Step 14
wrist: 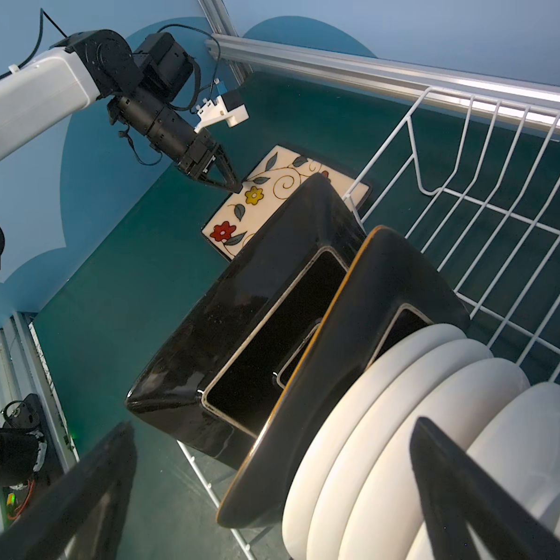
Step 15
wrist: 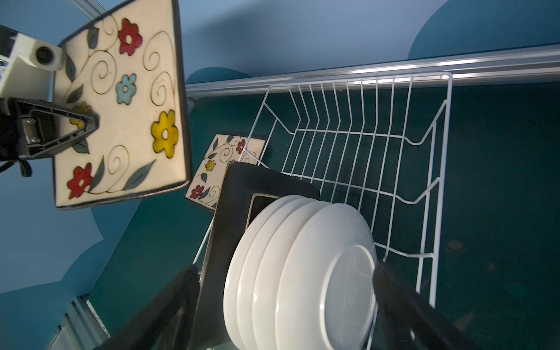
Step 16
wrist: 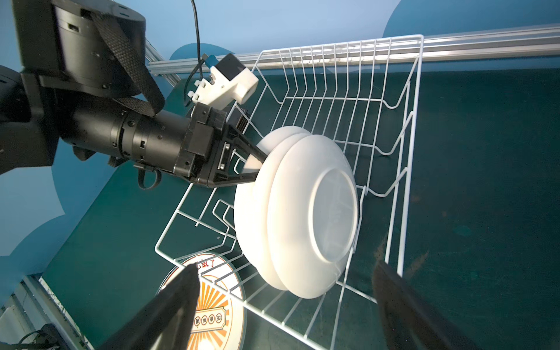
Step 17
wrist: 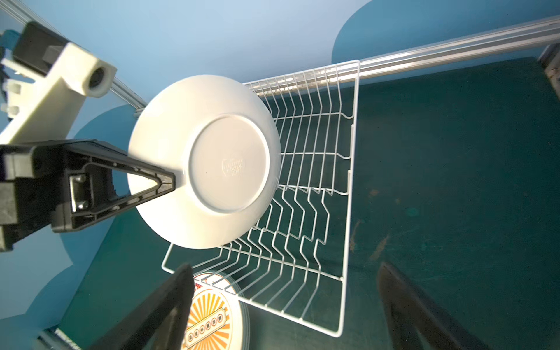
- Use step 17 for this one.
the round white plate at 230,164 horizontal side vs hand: Left
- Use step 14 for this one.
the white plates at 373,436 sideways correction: 2.4 in right
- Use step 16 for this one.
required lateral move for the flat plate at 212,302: Left
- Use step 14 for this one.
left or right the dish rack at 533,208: Right
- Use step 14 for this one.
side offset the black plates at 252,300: 0.4 in left
